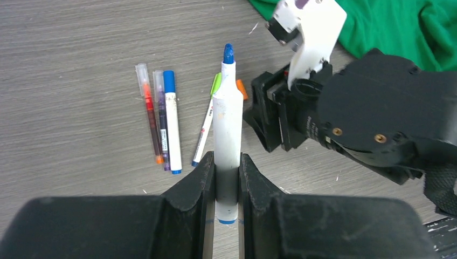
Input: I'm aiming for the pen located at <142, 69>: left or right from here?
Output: left
